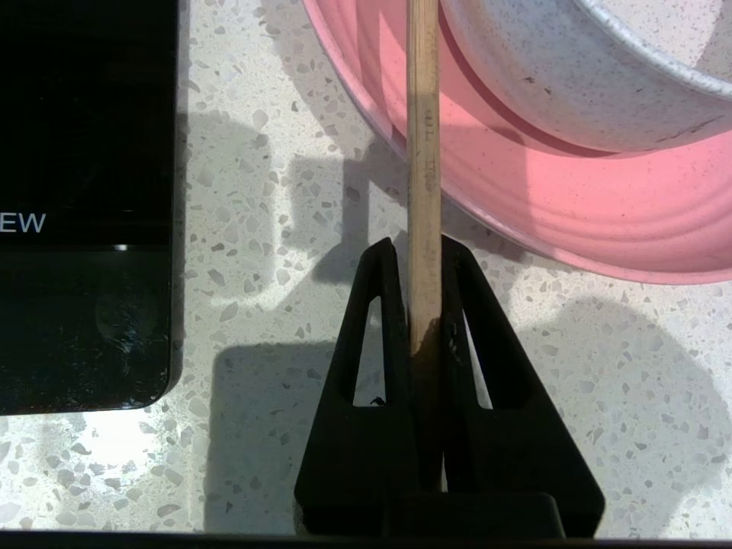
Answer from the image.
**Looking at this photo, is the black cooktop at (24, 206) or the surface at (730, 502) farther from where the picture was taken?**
the surface at (730, 502)

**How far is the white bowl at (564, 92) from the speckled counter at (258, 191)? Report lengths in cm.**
7.8 centimeters

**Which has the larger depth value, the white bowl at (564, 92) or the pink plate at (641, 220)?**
the pink plate

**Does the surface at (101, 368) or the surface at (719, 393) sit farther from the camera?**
the surface at (719, 393)

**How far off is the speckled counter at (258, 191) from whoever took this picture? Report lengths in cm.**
13.2 centimeters

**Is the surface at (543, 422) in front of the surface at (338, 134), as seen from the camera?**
yes

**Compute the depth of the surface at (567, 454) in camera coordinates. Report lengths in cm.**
7.5 centimeters

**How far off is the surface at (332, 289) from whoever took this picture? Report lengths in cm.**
13.2 centimeters

